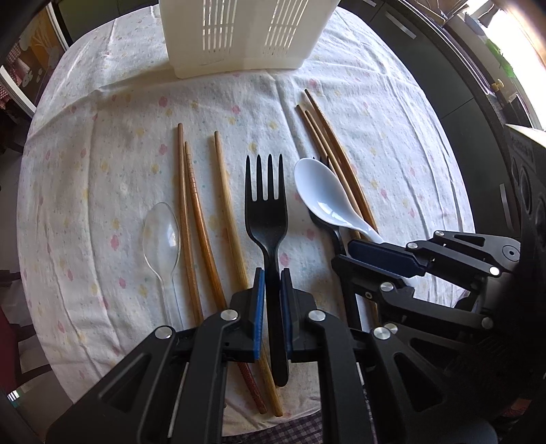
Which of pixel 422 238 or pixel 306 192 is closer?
pixel 306 192

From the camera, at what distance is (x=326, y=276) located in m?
0.151

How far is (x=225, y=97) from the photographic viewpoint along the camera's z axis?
154 millimetres

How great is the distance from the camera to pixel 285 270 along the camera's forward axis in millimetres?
116

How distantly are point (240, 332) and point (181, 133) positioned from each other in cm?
14.2

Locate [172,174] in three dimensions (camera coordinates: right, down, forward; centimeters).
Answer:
(-7.2, -3.6, 13.8)

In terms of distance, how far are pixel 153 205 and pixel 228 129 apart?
81 millimetres

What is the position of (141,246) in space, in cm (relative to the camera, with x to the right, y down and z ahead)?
(-9.0, 1.6, 12.6)

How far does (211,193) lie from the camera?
14.3cm

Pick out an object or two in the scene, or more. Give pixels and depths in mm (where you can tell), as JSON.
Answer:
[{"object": "white basket", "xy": [235, 35]}, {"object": "clear plastic spoon", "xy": [161, 236]}, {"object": "black fork", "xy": [266, 212], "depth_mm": 131}, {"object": "flowered cloth", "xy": [101, 143], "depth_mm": 127}]

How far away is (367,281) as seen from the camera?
0.114 meters

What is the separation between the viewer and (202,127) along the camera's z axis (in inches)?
5.83

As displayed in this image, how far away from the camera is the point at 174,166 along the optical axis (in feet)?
0.457

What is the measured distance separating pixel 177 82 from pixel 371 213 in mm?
208

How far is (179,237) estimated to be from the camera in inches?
5.24

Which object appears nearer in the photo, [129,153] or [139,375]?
[139,375]

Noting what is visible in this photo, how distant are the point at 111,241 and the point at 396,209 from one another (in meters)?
0.246

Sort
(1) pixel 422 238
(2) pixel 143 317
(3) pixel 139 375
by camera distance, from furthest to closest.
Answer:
(1) pixel 422 238 → (2) pixel 143 317 → (3) pixel 139 375
